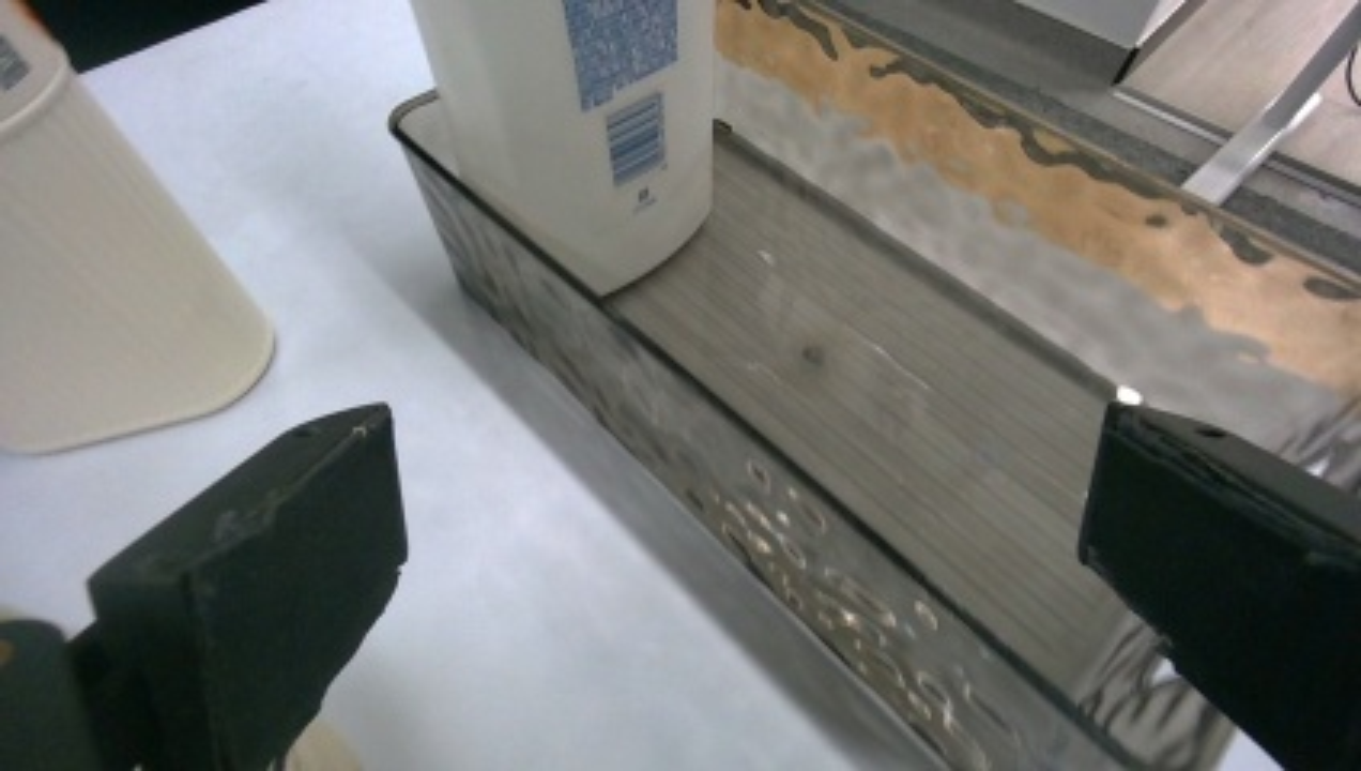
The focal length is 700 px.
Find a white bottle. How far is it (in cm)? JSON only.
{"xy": [572, 78], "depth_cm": 19.6}
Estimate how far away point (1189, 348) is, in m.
0.23
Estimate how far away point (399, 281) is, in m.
0.28
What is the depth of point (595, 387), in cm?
22.3
